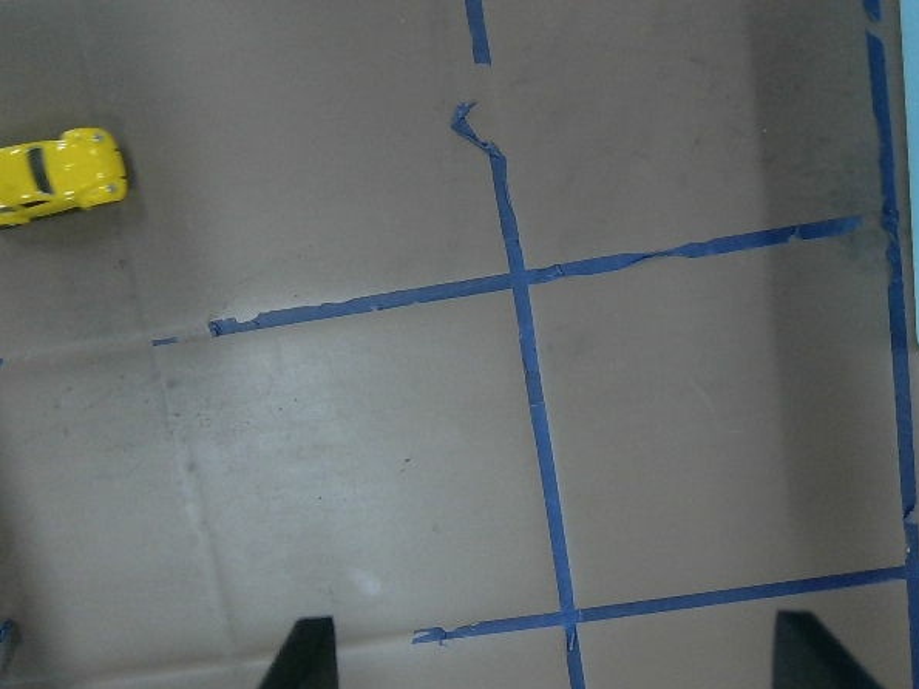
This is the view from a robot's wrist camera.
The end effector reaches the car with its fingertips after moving 28 cm to the left, 15 cm up and 30 cm forward.
